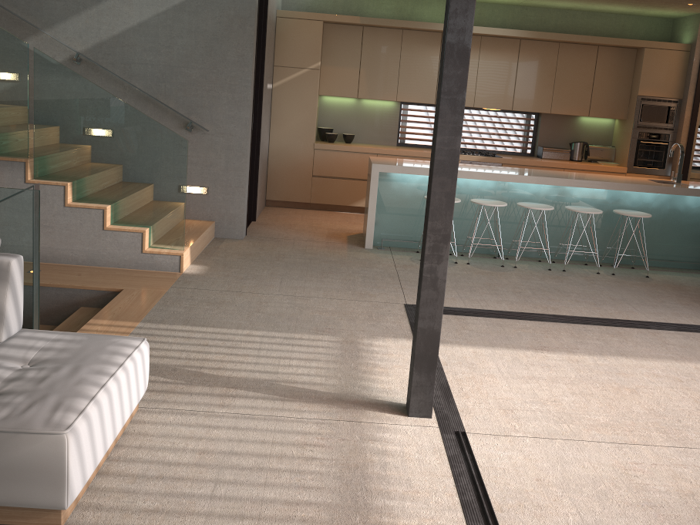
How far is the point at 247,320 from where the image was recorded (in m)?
4.78

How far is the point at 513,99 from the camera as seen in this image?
9.04 m

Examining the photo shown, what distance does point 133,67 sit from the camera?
264 inches

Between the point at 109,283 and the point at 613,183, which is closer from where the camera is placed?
the point at 109,283

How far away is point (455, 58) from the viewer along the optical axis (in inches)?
123

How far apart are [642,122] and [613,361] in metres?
5.41

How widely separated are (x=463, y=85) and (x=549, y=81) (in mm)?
6400

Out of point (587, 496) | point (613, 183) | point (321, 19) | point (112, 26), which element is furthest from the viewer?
point (321, 19)

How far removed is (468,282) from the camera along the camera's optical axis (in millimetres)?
6199

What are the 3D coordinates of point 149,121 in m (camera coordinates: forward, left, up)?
(5.54, 1.65, 1.16)

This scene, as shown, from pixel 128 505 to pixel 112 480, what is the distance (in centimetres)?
19

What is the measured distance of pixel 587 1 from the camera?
326 inches

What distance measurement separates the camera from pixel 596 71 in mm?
8948

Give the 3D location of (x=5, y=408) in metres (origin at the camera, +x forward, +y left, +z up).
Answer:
(2.48, 1.23, -0.52)

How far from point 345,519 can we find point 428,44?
7335 mm

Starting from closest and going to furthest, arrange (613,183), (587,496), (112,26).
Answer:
(587,496) → (112,26) → (613,183)

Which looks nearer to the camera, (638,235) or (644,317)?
(644,317)

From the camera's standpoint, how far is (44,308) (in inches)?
207

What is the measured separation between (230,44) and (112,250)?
2412 mm

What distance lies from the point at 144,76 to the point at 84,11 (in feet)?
2.78

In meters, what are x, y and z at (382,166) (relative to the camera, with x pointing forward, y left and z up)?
(6.98, -0.34, 0.99)

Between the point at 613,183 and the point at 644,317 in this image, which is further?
the point at 613,183

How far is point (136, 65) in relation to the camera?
6.70 meters
